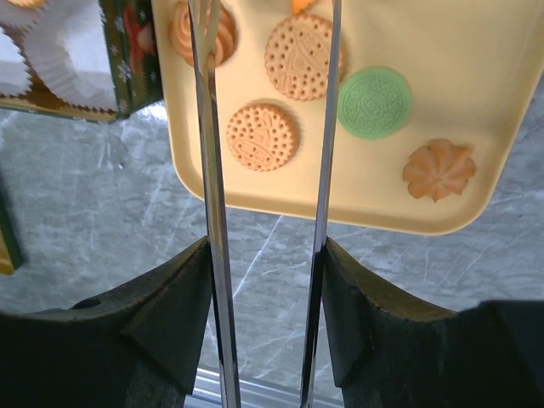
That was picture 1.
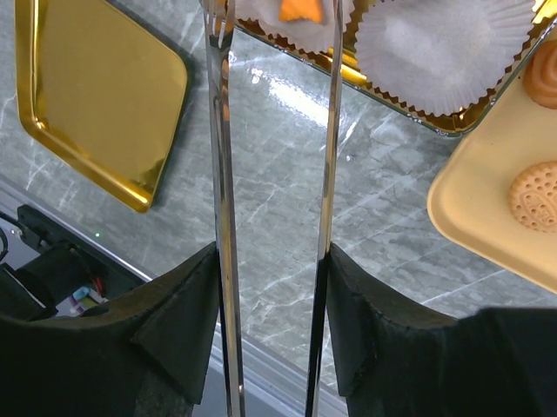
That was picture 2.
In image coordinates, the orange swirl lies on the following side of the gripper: right.
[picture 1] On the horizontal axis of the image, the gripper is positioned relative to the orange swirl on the right.
